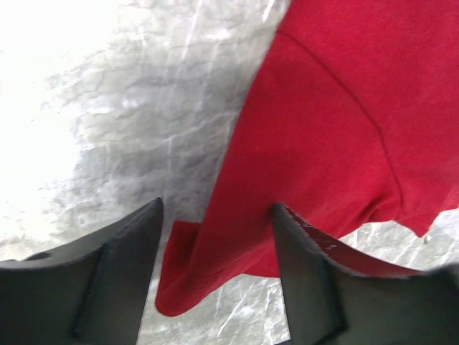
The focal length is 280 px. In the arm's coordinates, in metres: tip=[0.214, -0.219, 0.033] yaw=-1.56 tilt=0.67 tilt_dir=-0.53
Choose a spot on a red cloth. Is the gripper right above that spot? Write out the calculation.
Red cloth: at (346, 138)
Going straight down, the gripper lands at: (207, 195)
Error right in the picture ≈ 0.087 m
Error up in the picture ≈ 0.031 m
Picture right, in the arm's axes = (cos(yaw), sin(yaw)) = (cos(-1.56), sin(-1.56)) = (0.011, -1.000)
Picture up, in the arm's axes = (-sin(yaw), cos(yaw)) = (1.000, 0.011)
Move = error right × picture right + error up × picture up = 0.087 × (0.011, -1.000) + 0.031 × (1.000, 0.011) = (0.032, -0.087) m
Target = tip + move = (0.214, -0.219) + (0.032, -0.087) = (0.246, -0.306) m
Length of the move = √(0.032² + (-0.087)²) = 0.093 m
Lined up (within 0.02 m)? 0.093 ≥ 0.02, so no
